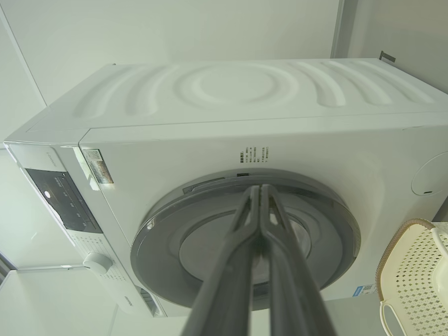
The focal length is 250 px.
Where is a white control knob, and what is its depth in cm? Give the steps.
Pixel: (97, 263)
Opposite edges: (87, 256), (108, 269)
Apparent size = √((108 − 87)² + (269 − 256)²) = 25 px
True size ≈ 4.9 cm
Depth = focal length × true size / apparent size = 250 × 4.9 / 25 = 49.0 cm
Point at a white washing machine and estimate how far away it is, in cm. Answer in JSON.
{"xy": [140, 153], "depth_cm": 35.7}
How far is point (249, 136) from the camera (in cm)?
36.6
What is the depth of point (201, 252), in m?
0.531
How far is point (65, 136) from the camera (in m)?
0.350
